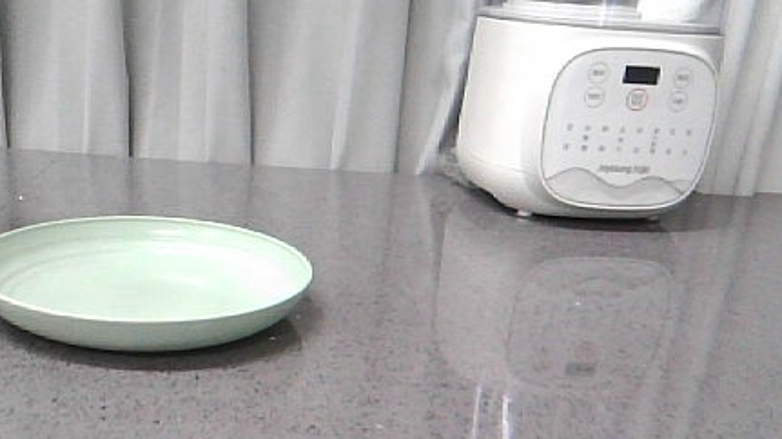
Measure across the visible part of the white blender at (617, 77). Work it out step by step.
True size ≈ 21.4 cm
Opposite edges: (470, 62), (715, 88)
Size in the image = √((715 - 470)² + (88 - 62)²) = 246 px
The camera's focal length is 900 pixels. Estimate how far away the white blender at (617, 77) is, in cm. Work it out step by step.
Distance from the camera = focal length · true size / size in the image = 900 · 21.4 / 246 = 78.3 cm
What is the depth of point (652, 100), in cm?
75.0
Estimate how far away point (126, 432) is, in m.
0.399
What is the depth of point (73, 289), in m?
0.541
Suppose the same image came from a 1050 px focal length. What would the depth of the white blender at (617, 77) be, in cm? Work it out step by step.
Distance from the camera = focal length · true size / size in the image = 1050 · 21.4 / 246 = 91.3 cm
